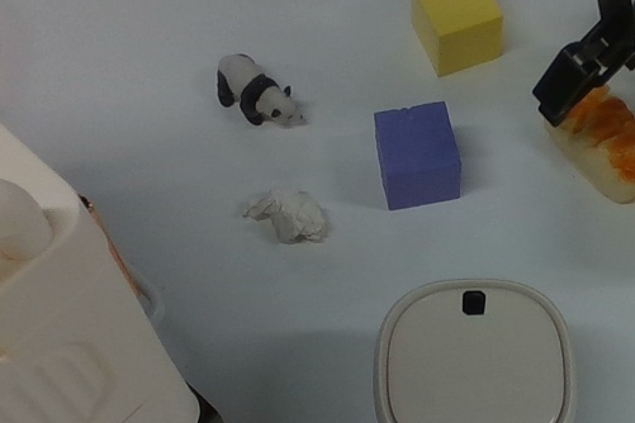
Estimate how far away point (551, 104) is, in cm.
83.5
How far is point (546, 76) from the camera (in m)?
0.821
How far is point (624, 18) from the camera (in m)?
0.778
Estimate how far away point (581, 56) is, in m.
0.794
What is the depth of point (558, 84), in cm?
81.7
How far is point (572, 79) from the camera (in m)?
0.804
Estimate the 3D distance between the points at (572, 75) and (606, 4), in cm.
5.4
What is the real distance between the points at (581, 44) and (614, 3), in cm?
6.2
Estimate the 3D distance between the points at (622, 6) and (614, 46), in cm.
3.7
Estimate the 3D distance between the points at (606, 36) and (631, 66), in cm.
13.2
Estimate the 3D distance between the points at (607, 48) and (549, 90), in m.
0.055
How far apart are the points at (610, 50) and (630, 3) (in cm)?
4.8
